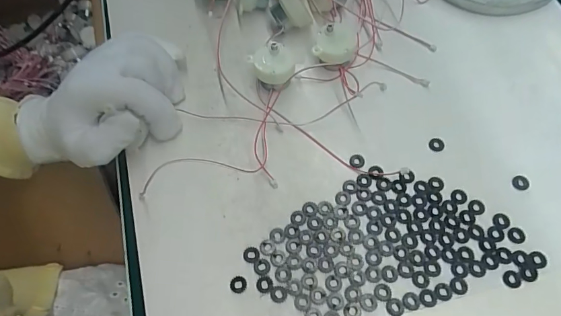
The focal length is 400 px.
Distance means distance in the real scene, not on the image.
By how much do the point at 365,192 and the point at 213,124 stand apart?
0.403ft

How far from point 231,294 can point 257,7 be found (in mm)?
242

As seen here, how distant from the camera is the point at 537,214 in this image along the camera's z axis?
0.875 ft

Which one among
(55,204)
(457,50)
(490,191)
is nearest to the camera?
(490,191)

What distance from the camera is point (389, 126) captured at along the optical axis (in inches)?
11.90

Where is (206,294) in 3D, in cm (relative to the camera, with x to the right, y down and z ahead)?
(-4.6, 8.6, 25.3)

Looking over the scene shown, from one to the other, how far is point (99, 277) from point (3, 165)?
5.45 inches

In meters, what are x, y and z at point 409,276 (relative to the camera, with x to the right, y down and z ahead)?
(0.082, 0.075, 0.253)

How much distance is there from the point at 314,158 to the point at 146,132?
0.12 metres

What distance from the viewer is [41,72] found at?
53.0cm

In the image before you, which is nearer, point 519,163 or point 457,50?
point 519,163

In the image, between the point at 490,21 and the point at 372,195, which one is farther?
the point at 490,21

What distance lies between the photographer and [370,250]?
10.26 inches

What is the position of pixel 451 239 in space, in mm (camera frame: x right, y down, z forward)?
(112, 53, 262)

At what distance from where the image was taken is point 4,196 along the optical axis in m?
0.37

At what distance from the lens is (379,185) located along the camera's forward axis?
0.919 ft

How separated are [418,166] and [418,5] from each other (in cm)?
15.6

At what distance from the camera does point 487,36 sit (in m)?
0.33

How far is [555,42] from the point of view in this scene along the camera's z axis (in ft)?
1.06

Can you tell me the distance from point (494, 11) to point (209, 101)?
0.25m

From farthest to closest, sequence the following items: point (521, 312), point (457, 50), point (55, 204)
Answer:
point (55, 204), point (457, 50), point (521, 312)

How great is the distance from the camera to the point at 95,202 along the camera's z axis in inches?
15.29

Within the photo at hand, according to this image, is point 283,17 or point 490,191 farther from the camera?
point 283,17
